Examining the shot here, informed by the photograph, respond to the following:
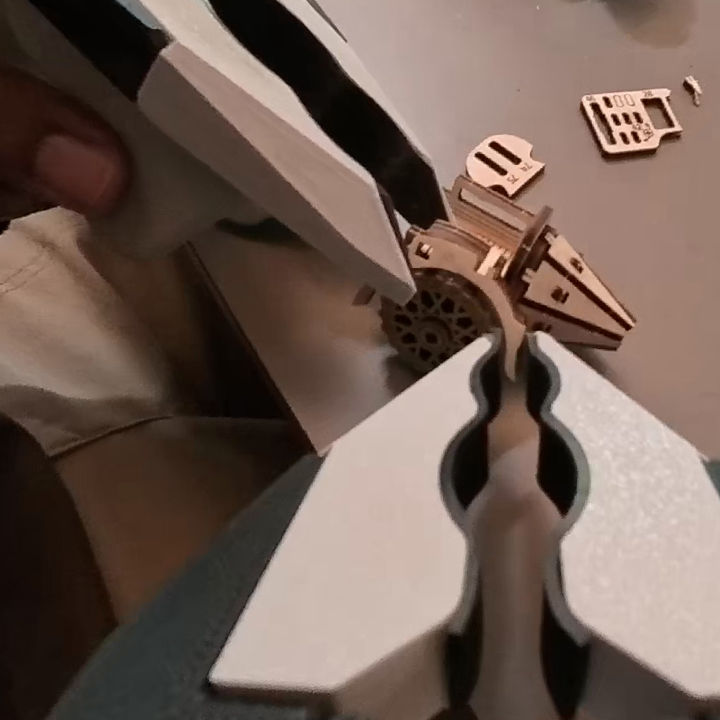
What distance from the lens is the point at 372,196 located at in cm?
14.3

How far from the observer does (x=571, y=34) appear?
247 mm

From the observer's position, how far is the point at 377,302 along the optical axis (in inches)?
7.64

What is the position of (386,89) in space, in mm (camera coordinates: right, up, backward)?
(13, 95, -236)

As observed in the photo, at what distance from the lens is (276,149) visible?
0.136m

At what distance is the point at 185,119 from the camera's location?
13.4cm

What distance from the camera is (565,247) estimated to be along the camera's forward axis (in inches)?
6.31

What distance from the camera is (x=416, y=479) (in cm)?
9.0

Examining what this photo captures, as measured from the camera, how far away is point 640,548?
72mm

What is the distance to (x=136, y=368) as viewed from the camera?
292 mm
